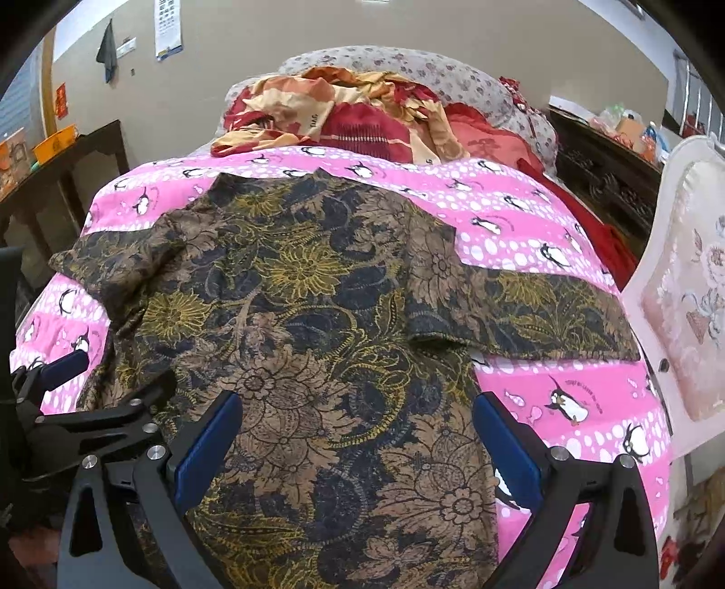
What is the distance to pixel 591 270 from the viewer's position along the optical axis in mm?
330

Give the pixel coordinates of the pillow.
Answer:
(431, 73)

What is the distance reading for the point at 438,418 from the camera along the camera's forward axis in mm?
202

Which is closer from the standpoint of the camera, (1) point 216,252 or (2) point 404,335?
(2) point 404,335

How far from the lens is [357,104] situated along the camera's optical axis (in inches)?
25.92

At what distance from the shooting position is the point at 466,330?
9.73 inches

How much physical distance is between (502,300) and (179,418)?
363 mm

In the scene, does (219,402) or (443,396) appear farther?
(443,396)

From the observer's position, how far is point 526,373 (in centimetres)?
24.2

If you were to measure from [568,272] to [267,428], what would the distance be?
0.41m

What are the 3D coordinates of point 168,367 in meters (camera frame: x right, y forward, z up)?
(-0.187, 0.223, -0.055)

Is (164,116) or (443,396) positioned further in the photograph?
(164,116)

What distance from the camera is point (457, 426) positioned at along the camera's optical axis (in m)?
0.20

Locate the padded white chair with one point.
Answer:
(680, 295)

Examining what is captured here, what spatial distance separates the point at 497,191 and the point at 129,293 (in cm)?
59.3

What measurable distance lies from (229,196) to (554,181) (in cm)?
112.6

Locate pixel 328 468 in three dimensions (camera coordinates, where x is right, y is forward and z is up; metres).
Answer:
(-0.022, 0.182, -0.116)

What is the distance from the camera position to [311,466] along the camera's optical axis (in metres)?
0.18

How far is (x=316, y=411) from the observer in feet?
0.70
